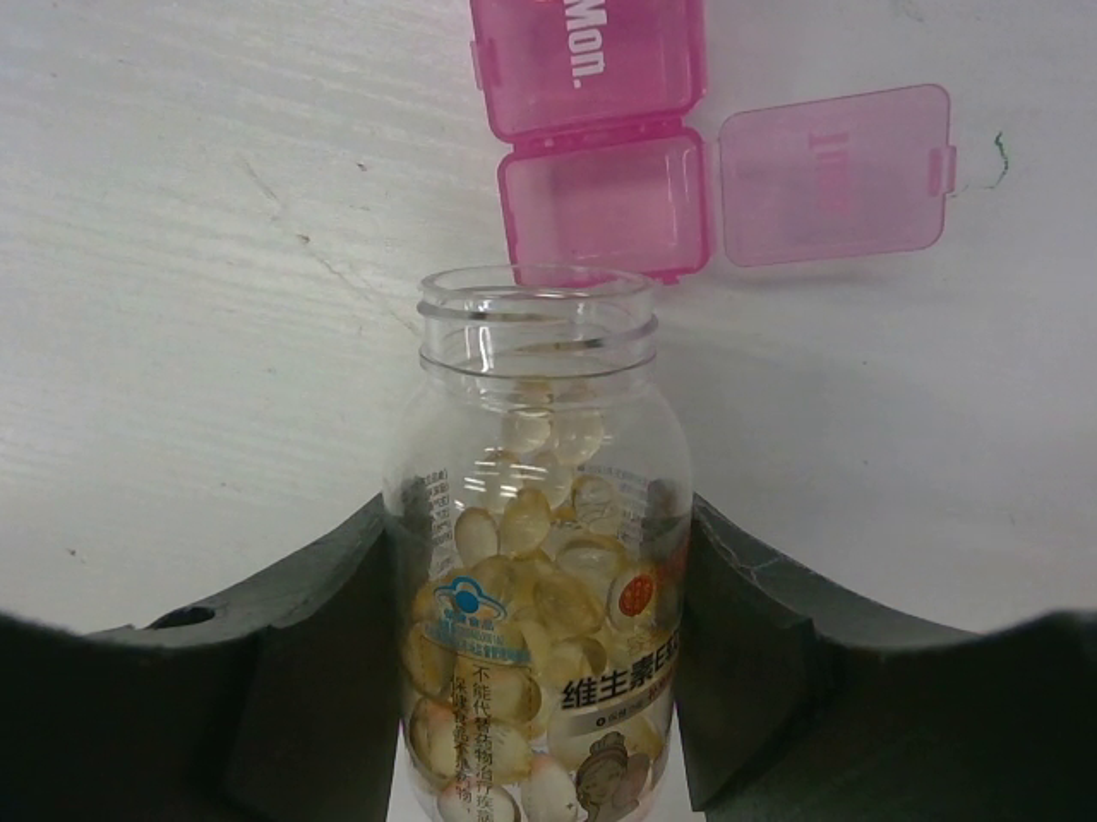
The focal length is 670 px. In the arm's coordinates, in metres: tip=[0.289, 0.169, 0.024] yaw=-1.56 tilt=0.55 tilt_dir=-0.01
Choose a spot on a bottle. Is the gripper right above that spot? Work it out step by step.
Bottle: pixel (539, 487)
Spot straight below the gripper: (540, 488)
Offset right in the picture ≈ -0.001 m
Offset up in the picture ≈ 0.024 m
Picture right, in the arm's axes = (cos(yaw), sin(yaw)) = (cos(-1.56), sin(-1.56)) = (0.011, -1.000)
Picture up, in the arm's axes = (-sin(yaw), cos(yaw)) = (1.000, 0.011)
Move = offset right × picture right + offset up × picture up = -0.001 × (0.011, -1.000) + 0.024 × (1.000, 0.011) = (0.024, 0.001) m
Target = tip + move = (0.289, 0.169) + (0.024, 0.001) = (0.313, 0.170) m
Distance to move = √(0.024² + 0.001²) = 0.024 m
Lined up (within 0.02 m)? 0.024 ≥ 0.02, so no
